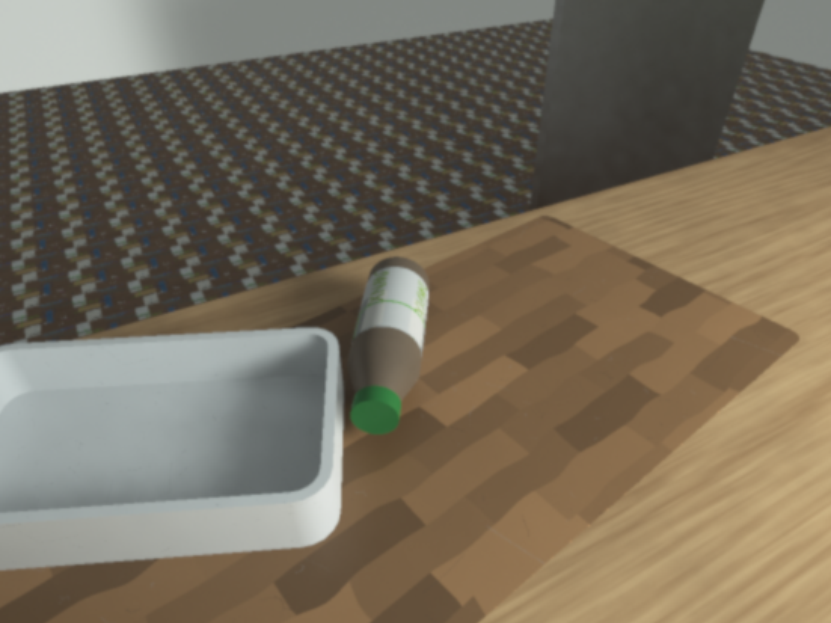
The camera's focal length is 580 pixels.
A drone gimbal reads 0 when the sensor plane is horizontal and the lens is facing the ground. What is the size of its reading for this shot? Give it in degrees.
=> 54
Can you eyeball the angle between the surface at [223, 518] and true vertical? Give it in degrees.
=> 0
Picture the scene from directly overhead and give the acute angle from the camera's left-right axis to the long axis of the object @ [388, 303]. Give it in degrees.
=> 86
